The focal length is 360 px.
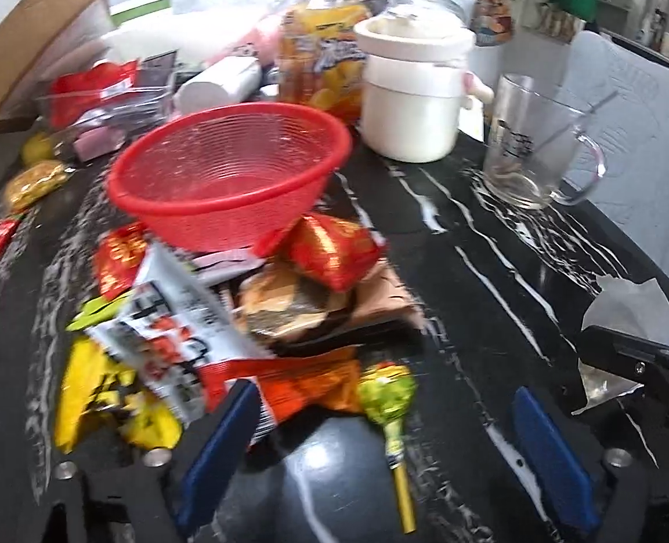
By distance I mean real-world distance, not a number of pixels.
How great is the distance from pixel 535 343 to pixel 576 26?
2.686 metres

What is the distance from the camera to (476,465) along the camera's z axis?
0.462 ft

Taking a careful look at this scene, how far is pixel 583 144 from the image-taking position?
0.218 metres

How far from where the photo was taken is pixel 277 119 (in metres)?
0.302

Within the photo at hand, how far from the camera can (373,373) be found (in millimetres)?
155

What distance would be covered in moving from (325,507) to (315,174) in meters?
0.173

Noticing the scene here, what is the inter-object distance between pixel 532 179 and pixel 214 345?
27.3cm

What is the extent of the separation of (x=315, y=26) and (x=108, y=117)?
0.956 feet

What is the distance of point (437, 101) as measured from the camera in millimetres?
278

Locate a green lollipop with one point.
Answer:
(393, 433)

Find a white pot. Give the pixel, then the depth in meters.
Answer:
(415, 97), 0.274 meters

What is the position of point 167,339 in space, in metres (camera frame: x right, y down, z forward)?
(-0.070, 0.027, 0.136)

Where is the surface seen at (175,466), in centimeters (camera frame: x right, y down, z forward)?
(-3.9, 4.4, 6.8)

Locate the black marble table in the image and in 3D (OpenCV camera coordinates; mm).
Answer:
(478, 265), at (101, -5, 237)

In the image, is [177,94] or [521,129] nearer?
[521,129]

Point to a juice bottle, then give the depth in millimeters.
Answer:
(322,44), 302 millimeters

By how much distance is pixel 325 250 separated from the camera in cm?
16.7

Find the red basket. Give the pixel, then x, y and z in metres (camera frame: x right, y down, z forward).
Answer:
(229, 172), at (-0.099, -0.092, 0.313)

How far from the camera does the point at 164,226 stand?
19.5cm

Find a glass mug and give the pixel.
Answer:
(536, 149)

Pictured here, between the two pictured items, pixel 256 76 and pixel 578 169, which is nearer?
pixel 256 76

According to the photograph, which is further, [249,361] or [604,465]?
[249,361]

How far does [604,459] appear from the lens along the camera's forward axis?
0.056 metres
